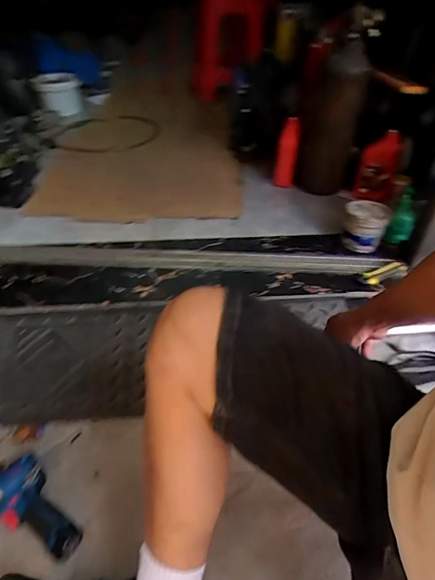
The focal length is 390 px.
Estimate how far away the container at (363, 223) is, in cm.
110.9
